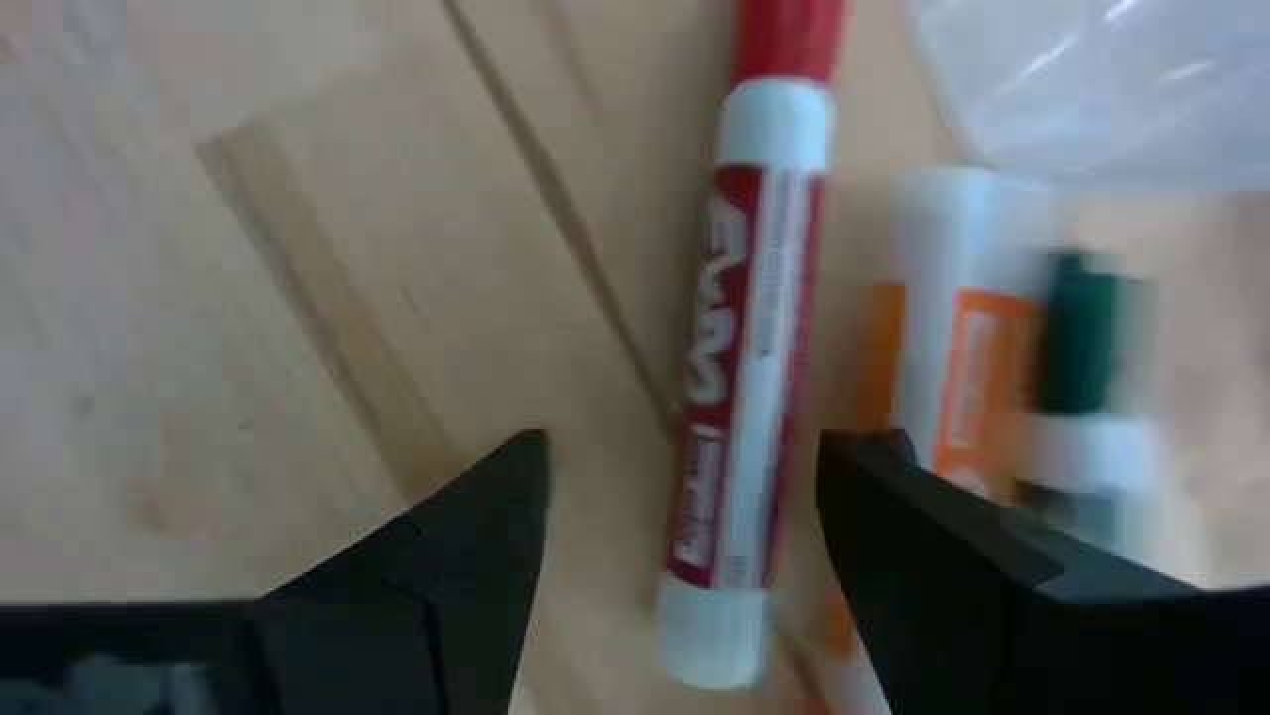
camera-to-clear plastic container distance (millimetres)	119
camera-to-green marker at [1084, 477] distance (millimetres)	116
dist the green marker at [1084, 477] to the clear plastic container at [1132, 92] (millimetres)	72
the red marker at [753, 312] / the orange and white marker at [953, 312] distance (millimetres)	37
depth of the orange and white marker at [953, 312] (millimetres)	107
